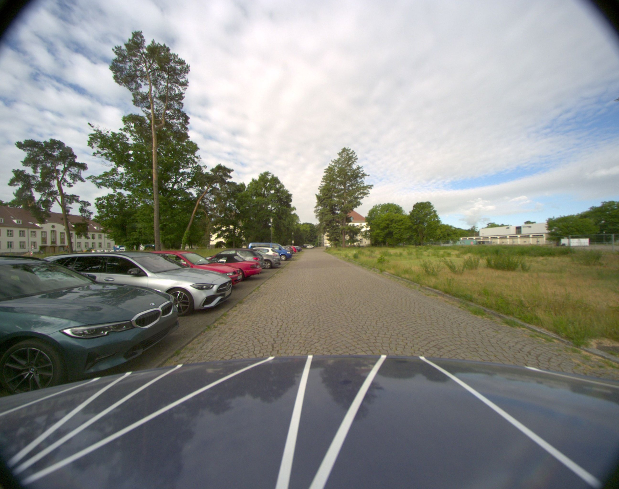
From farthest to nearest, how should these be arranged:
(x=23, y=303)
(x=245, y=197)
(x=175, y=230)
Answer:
(x=245, y=197), (x=175, y=230), (x=23, y=303)

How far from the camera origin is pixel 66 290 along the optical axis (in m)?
3.54

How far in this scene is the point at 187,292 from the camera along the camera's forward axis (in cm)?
490

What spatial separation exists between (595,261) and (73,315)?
1919 centimetres

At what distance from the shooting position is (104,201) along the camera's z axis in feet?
193

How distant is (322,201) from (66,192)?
5520 centimetres

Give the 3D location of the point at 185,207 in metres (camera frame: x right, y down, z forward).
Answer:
(-26.33, -8.25, 45.64)

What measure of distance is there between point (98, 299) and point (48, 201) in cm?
5770

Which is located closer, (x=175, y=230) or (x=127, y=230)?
(x=175, y=230)

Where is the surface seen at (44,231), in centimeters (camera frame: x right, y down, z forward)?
(-9580, -559, 7811)

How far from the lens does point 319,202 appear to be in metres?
64.7

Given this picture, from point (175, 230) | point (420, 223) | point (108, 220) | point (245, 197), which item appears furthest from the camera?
point (108, 220)

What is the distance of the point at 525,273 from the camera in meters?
10.1

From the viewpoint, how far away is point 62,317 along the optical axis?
8.53ft

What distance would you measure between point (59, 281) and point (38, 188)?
57006 mm

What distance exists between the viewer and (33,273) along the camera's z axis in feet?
11.4

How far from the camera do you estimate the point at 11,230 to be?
228 feet

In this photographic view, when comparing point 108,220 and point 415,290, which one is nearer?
point 415,290

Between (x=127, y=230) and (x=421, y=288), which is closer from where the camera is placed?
(x=421, y=288)

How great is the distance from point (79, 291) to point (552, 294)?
11515mm

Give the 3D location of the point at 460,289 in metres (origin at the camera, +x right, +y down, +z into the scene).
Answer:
(5.17, 1.47, 7.52)

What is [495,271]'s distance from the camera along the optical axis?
11.0 metres

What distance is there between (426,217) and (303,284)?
49.3 meters
